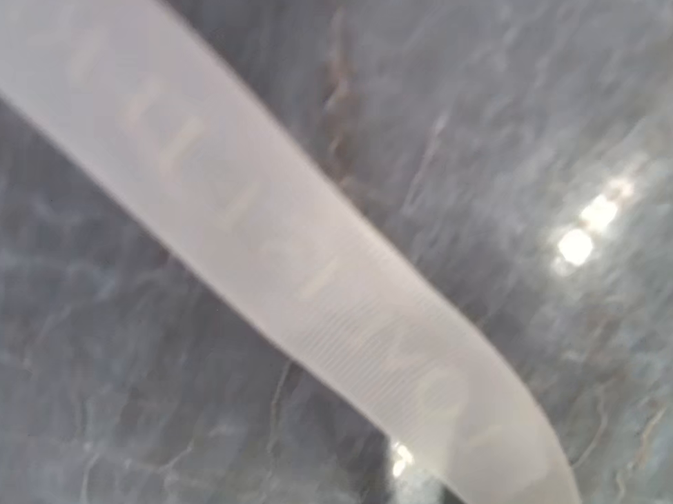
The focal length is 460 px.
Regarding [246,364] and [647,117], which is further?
[246,364]

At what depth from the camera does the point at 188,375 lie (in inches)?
3.31

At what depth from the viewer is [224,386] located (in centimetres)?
8.4

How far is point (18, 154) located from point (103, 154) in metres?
0.012

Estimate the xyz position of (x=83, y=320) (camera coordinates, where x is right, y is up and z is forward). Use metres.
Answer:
(-0.041, -0.011, 0.084)

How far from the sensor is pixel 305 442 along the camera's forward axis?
85 millimetres

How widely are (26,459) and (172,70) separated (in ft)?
0.249

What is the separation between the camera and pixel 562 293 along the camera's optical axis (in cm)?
6.8

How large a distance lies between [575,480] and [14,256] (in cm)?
10.2

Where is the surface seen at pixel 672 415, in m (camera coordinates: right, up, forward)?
(0.058, -0.026, 0.071)

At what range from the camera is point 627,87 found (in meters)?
0.058

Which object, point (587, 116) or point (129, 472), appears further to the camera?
point (129, 472)

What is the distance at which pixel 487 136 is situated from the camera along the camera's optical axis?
63 millimetres

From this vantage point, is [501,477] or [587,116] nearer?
[587,116]

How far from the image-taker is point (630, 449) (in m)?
0.074

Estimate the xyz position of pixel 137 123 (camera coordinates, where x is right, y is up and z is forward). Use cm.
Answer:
(-2.6, 1.6, 7.1)

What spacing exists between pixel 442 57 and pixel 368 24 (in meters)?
0.010

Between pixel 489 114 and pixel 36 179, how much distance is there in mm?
66

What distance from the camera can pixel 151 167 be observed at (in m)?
0.073

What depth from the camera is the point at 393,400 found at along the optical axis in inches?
3.10
